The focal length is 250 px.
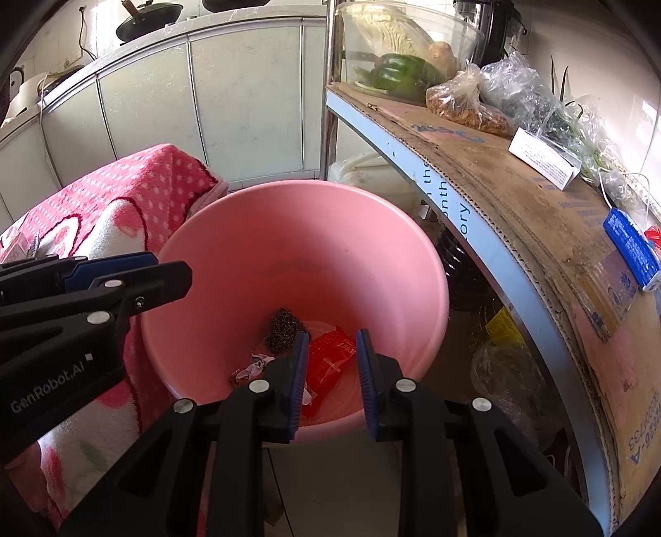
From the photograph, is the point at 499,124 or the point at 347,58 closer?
the point at 499,124

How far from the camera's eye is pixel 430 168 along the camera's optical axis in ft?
0.640

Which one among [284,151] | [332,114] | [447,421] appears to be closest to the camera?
[447,421]

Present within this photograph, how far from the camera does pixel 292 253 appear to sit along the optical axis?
0.966 ft

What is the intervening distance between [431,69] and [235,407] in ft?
1.388

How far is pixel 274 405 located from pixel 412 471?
48mm

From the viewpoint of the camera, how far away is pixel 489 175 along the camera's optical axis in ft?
0.479

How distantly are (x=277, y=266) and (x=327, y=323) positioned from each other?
121mm

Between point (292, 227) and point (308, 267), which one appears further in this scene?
point (308, 267)

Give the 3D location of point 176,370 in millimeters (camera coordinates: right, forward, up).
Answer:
(-99, 133, -63)

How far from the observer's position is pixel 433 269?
6.78 inches

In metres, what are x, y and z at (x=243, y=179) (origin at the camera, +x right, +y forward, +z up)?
(-0.373, 0.982, 0.394)

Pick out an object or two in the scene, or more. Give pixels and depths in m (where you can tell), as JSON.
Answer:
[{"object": "red-orange wrapper", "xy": [331, 355], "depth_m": 0.327}, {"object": "pink basin", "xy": [298, 231], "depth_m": 0.275}, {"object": "crumpled paper wad", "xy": [252, 366]}, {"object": "dark wire scourer", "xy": [283, 326]}]

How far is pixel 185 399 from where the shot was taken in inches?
2.59

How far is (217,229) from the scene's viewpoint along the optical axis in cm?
22.5

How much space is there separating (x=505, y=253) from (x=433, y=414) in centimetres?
11.4

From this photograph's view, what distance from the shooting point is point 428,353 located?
0.129 meters

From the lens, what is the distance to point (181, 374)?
0.135 metres
